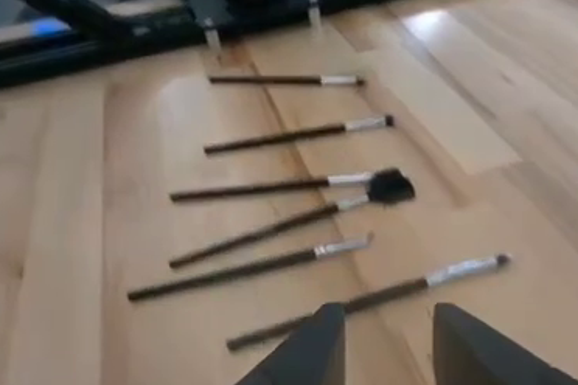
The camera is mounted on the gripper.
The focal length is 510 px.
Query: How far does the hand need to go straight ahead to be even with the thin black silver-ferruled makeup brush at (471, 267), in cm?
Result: About 15.2 cm.
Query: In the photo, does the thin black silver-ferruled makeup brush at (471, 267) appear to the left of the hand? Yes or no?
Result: No.
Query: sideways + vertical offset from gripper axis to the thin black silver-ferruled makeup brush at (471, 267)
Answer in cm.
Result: Right: 5.7 cm, down: 5.3 cm.
